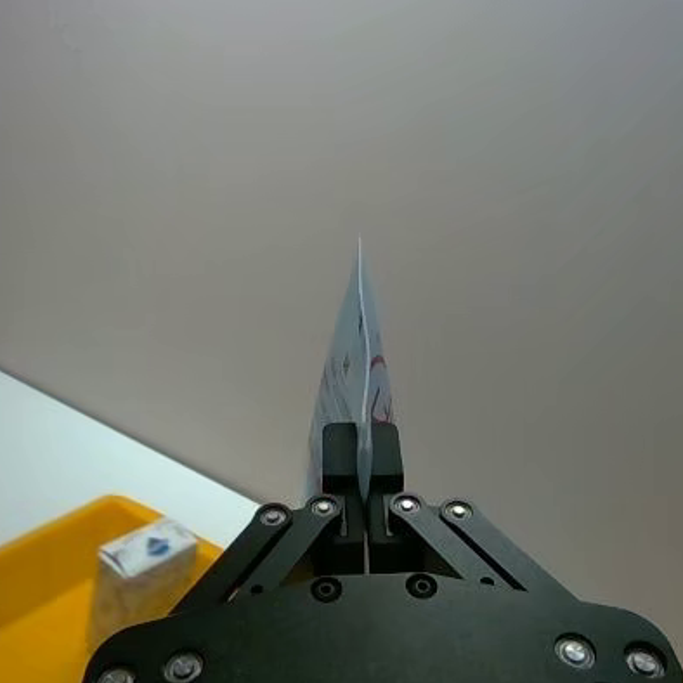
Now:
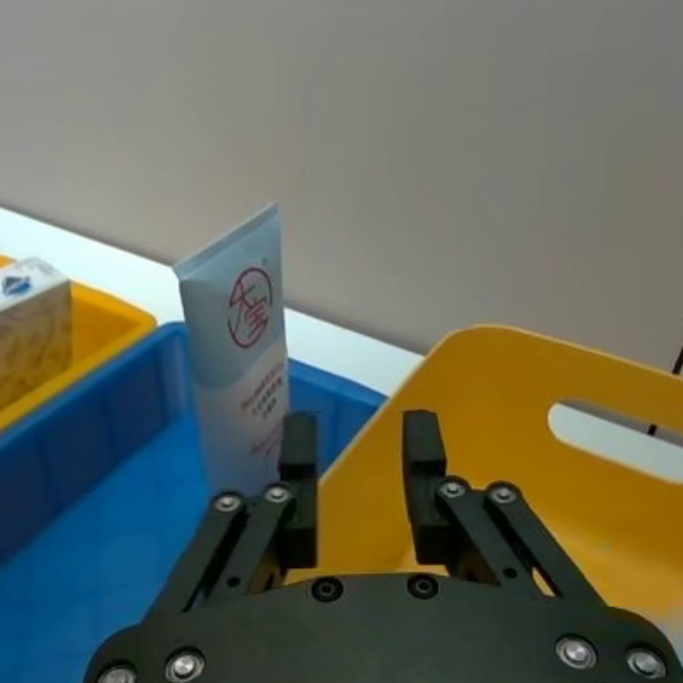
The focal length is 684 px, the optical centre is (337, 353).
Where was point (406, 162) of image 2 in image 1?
[487, 454]
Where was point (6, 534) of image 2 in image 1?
out of view
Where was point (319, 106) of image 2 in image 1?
[414, 399]
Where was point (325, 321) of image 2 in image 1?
hidden
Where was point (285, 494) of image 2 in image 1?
on the gripper
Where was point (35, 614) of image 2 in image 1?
out of view
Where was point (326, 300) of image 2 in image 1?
hidden
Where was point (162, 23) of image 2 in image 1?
[286, 316]
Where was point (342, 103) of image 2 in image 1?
[434, 400]
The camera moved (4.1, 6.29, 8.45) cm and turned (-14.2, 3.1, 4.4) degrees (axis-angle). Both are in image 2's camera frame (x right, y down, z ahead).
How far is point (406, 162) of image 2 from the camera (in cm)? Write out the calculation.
Same point in image 1: (487, 454)
Lens distortion: small
Corrected for the turn = (487, 454) rotated by (14.2, -3.1, -4.4) degrees = (449, 273)
Disparity in y = 273 - 162 = 111 px
Pixels from centre = 273 - 353 = -80 px
Depth = (focal length * move down - pixels from centre * move ahead) / disparity = (684 * 6.29 - (-80) * 8.45) / 111 = (4302.36 - (-676)) / 111 = 4978.36 / 111 = 44.9 cm
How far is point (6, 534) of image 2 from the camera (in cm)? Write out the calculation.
Same point in image 1: out of view, so can't triangulate
Depth by eye ≈ 33.7 cm
